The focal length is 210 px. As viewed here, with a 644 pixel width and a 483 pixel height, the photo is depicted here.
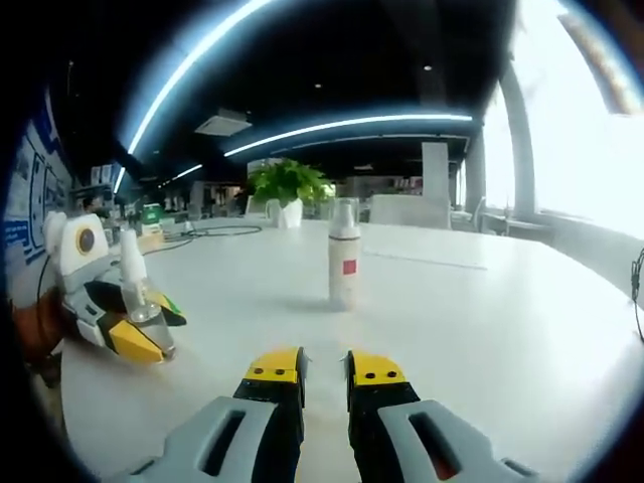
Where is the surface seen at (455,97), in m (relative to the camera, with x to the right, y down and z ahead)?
(1.939, -2.359, 2.284)

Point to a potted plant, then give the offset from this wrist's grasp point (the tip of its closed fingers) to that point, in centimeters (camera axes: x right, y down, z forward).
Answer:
(287, 186), offset (-18.8, -30.3, 69.7)

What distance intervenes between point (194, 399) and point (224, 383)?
28 mm

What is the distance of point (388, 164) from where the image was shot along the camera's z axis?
4808 mm

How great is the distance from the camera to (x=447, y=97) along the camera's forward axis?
234.2 centimetres

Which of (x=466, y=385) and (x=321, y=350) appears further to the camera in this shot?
(x=321, y=350)

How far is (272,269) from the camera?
1.239ft

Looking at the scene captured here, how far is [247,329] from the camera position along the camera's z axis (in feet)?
0.616

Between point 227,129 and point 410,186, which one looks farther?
point 410,186

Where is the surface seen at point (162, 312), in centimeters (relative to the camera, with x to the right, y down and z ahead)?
(-13.9, 5.3, 13.0)

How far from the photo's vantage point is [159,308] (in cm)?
12.3

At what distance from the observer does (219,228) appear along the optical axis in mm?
952

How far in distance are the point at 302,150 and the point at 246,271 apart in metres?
5.175

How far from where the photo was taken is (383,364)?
83 mm

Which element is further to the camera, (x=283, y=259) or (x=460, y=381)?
(x=283, y=259)

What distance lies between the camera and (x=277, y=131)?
12.431 feet

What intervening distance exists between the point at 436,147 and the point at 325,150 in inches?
107.91

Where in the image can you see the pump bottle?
(136,302)

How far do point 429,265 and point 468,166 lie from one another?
5105mm

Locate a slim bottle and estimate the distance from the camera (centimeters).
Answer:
(344,267), 21.7 centimeters
